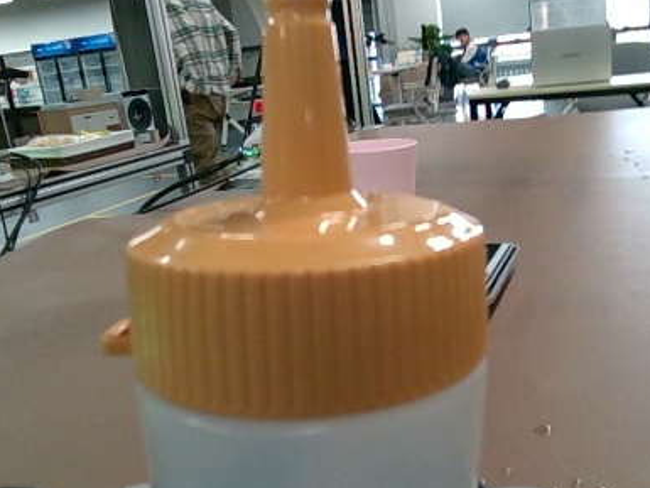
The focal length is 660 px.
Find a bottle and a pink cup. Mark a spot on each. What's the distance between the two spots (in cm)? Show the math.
Bottle: pixel (308, 330), depth ≈ 8.2 cm
Pink cup: pixel (382, 161), depth ≈ 51.0 cm
Difference in the image plane ≈ 5.6 cm
Depth difference = 51.0 − 8.2 = 42.8 cm
Total distance = √(difference in the image plane² + depth difference²) = √(5.6² + 42.8²) = 43.2 cm
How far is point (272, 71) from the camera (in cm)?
9.7
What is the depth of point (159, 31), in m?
1.93
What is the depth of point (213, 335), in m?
0.08
